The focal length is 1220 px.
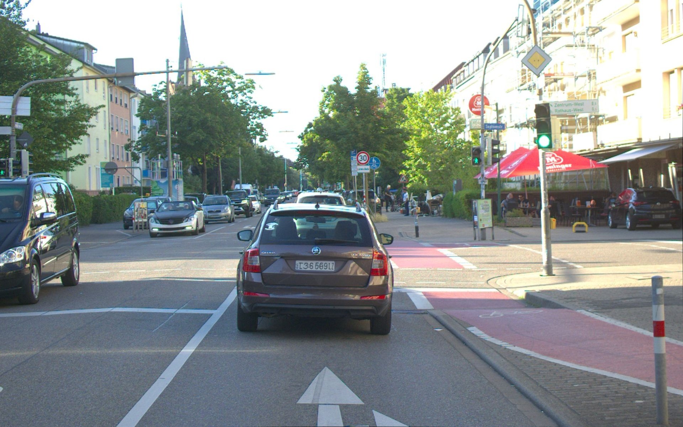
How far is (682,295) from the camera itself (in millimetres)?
16785

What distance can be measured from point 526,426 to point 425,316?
8125mm

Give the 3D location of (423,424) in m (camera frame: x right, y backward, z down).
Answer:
(0.57, -8.28, 1.45)

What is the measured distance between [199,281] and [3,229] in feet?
14.1

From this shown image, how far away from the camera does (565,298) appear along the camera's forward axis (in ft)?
56.5

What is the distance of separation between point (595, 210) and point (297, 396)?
39989 millimetres

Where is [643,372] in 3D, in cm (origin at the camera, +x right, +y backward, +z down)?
(256, -1025, 137)

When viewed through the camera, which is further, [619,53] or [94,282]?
[619,53]

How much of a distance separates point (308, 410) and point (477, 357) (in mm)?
3603

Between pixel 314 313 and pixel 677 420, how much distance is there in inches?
207

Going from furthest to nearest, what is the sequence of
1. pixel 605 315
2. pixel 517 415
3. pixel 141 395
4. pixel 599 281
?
pixel 599 281 → pixel 605 315 → pixel 141 395 → pixel 517 415

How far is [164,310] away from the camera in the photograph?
633 inches

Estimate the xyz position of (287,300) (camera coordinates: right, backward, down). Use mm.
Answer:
(-521, -12427, 928)

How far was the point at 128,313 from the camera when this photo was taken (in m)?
15.6

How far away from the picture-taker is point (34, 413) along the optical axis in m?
8.51

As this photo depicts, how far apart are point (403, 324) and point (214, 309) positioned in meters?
2.72

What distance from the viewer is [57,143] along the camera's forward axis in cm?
4858

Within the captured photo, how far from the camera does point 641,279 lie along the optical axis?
20690 millimetres

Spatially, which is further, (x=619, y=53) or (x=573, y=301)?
(x=619, y=53)

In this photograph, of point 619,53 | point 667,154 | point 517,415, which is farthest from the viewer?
point 619,53

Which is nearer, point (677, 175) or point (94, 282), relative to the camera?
point (94, 282)

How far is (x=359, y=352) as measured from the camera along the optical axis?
1213cm

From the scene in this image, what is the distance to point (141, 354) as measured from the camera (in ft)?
38.1
